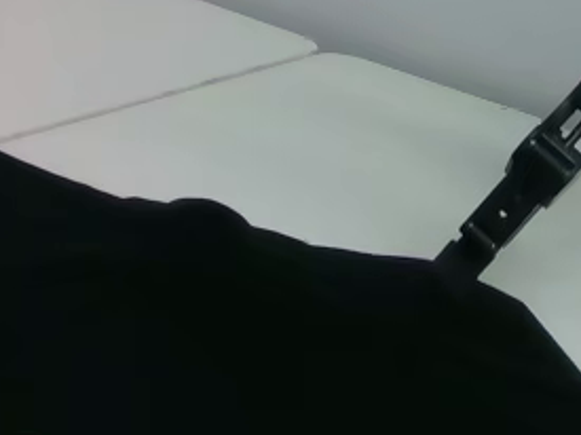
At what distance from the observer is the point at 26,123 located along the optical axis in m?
0.637

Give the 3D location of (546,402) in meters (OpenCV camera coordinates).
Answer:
(0.090, 0.066, 0.454)

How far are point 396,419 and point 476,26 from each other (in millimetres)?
475

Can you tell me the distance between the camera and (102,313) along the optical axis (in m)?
0.462

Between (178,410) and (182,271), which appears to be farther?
(182,271)

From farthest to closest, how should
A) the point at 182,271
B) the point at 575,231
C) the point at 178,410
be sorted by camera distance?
the point at 575,231, the point at 182,271, the point at 178,410

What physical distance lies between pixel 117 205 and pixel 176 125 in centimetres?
14.6

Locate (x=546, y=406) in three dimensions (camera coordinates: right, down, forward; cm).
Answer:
(9.0, 6.7, 45.1)

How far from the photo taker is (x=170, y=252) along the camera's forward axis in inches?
20.05

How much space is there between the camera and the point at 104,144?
24.88 inches

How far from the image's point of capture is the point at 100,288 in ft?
1.565

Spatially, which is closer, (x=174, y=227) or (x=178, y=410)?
(x=178, y=410)

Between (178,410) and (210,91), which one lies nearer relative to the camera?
(178,410)

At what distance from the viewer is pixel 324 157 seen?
0.682 metres

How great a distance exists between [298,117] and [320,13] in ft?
0.612

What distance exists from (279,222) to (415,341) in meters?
0.126

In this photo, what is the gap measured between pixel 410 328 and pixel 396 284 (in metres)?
0.036

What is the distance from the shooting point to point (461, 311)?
1.657 ft

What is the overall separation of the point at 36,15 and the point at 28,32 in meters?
0.038

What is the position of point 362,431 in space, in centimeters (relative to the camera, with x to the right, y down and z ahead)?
(2.3, 6.9, 42.1)

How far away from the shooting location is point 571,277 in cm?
59.6

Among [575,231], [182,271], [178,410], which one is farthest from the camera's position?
[575,231]

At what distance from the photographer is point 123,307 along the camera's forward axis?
467mm
